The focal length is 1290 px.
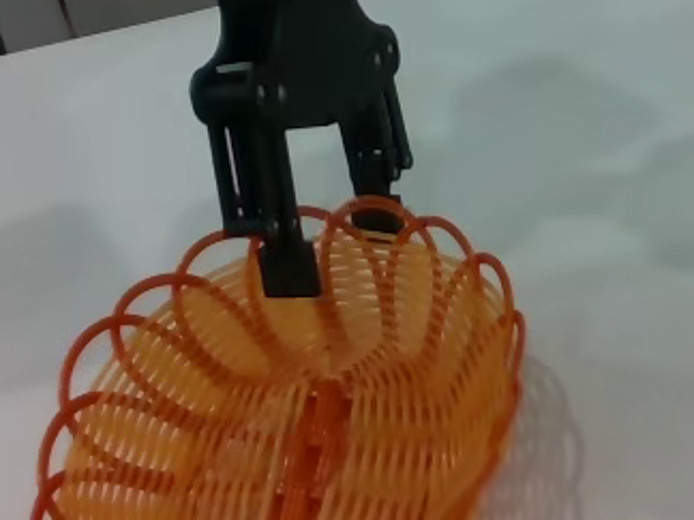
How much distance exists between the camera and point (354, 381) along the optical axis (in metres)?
0.43

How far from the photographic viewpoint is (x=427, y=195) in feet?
1.85

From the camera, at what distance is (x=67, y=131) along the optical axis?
65.9 centimetres

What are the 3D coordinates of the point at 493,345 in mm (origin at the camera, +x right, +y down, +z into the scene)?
(48, 28, 427)

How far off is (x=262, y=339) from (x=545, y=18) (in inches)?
12.61

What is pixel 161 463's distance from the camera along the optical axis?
0.42 meters

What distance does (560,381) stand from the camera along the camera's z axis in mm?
453

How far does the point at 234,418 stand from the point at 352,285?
58 millimetres

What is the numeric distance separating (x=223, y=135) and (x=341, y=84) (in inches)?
1.61

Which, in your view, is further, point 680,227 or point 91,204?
point 91,204

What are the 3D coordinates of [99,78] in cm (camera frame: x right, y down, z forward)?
(-13.0, -9.7, 70.2)

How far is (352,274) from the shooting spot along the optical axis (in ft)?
1.44

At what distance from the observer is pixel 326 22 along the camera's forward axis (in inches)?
15.73

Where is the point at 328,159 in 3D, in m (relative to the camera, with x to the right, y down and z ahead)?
(-0.009, -0.046, 0.599)

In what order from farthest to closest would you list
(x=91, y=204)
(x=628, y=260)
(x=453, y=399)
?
(x=91, y=204) → (x=628, y=260) → (x=453, y=399)

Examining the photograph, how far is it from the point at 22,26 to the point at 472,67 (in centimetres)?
157.5

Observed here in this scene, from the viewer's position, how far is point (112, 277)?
0.55 meters

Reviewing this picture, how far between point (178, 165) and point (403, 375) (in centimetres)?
22.7

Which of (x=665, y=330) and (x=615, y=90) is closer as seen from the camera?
(x=665, y=330)

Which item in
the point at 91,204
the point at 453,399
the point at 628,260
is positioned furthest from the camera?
the point at 91,204

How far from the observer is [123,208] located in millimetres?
592

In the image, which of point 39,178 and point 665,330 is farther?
point 39,178

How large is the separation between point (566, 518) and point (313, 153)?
10.04 inches
